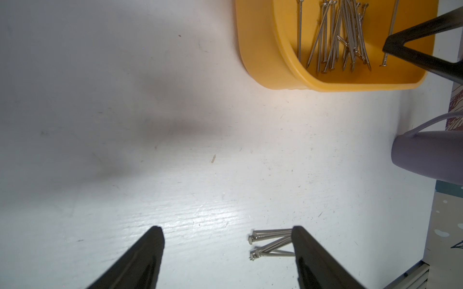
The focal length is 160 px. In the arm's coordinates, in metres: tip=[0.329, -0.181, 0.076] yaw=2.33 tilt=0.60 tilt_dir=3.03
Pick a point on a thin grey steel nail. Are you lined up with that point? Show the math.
Thin grey steel nail: at (396, 9)
Where the gripper would land if it went straight down: (198, 193)
Gap right in the image ≈ 0.238 m
Gap up in the image ≈ 0.189 m
Image right, in the arm's axes = (cos(yaw), sin(yaw)) = (cos(2.33), sin(2.33)) = (-0.688, 0.725)
Image up, in the arm's axes = (-sin(yaw), cos(yaw)) = (-0.725, -0.688)
Move = gap right × image right + gap up × image up = 0.238 × (-0.688, 0.725) + 0.189 × (-0.725, -0.688) = (-0.301, 0.043) m
New position = tip + move = (0.329, -0.181) + (-0.301, 0.043) = (0.028, -0.138) m
Distance to move = √((-0.301)² + 0.043²) = 0.304 m
Lined up (within 0.02 m)? 0.304 ≥ 0.02, so no
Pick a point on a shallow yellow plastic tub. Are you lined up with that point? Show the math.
Shallow yellow plastic tub: at (266, 18)
Where the gripper would land if it went straight down: (198, 193)
Gap right in the image ≈ 0.029 m
Gap up in the image ≈ 0.120 m
Image right, in the arm's axes = (cos(yaw), sin(yaw)) = (cos(2.33), sin(2.33)) = (-0.688, 0.725)
Image up, in the arm's axes = (-sin(yaw), cos(yaw)) = (-0.725, -0.688)
Move = gap right × image right + gap up × image up = 0.029 × (-0.688, 0.725) + 0.120 × (-0.725, -0.688) = (-0.107, -0.062) m
New position = tip + move = (0.329, -0.181) + (-0.107, -0.062) = (0.222, -0.243) m
Distance to move = √((-0.107)² + (-0.062)²) = 0.124 m
Lined up (within 0.02 m)? 0.124 ≥ 0.02, so no
